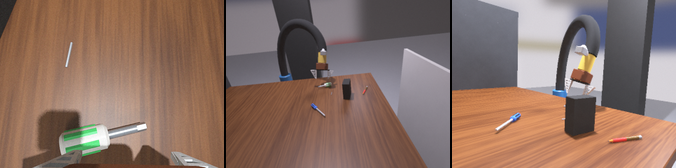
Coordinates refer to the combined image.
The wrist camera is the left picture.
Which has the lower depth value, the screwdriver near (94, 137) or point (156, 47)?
The screwdriver near (94, 137).
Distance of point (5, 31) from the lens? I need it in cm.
20.8 cm.
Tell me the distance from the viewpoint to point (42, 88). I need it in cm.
19.9 cm.
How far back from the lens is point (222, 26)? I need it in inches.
9.8 in.
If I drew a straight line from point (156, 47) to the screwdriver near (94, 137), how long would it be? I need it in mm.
131 mm.
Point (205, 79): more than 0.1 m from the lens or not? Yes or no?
Yes.
